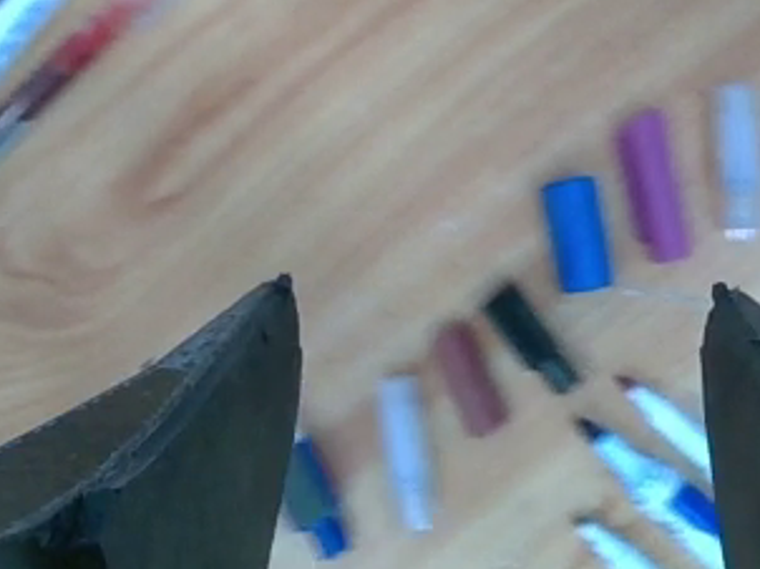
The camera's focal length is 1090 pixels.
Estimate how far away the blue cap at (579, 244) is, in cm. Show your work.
Physical size ≈ 3.0 cm
Edges: (567, 181), (588, 289)
Size in the image = √((588 − 567)² + (289 − 181)²) = 110 px
Distance from the camera = focal length × physical size / size in the image = 1090 × 3.0 / 110 = 29.7 cm
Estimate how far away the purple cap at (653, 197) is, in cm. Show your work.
Physical size ≈ 4.1 cm
Edges: (638, 113), (665, 259)
Size in the image = √((665 − 638)² + (259 − 113)²) = 148 px
Distance from the camera = focal length × physical size / size in the image = 1090 × 4.1 / 148 = 30.2 cm
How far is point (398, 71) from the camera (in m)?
0.313
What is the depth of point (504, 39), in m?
0.312
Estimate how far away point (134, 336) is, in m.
0.311
